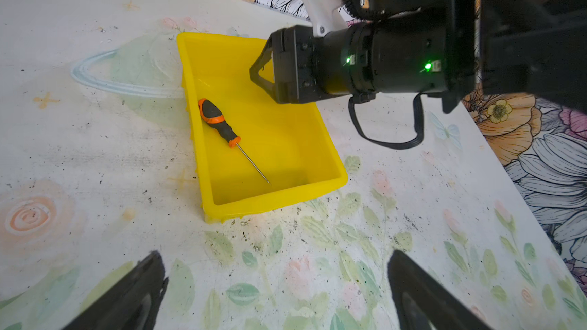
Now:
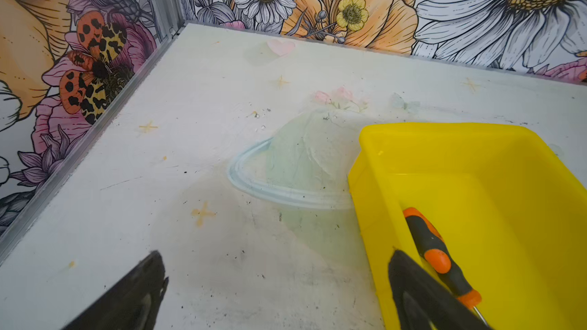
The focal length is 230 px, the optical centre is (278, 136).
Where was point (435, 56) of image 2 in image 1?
[272, 6]
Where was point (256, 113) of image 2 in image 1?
[102, 28]
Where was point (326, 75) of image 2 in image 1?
[175, 6]
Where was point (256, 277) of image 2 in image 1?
[100, 137]
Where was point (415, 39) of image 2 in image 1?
out of view
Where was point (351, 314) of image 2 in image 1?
[174, 151]
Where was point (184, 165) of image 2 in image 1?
[21, 64]
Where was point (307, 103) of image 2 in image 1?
[155, 26]
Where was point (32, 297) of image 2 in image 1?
out of view
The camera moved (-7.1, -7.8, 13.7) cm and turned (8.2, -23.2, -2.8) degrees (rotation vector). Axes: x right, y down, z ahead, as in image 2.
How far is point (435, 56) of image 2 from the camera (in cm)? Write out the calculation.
In image 1: (272, 6)
Lens distortion: small, but non-square pixels can throw off triangulation
Depth ≈ 46.2 cm
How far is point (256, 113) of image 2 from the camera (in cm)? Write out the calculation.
In image 1: (102, 28)
Lens distortion: small, but non-square pixels can throw off triangulation
Depth ≈ 32.4 cm
